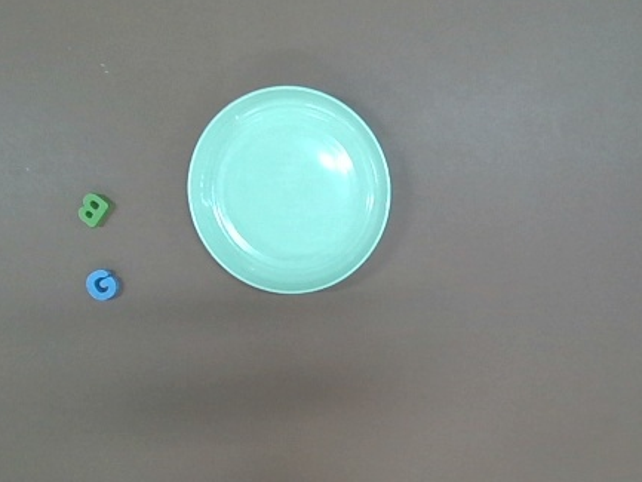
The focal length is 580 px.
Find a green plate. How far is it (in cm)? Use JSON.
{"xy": [289, 181], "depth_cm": 57.6}
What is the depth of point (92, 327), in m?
0.617
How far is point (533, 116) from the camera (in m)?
0.563
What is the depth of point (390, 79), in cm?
55.9
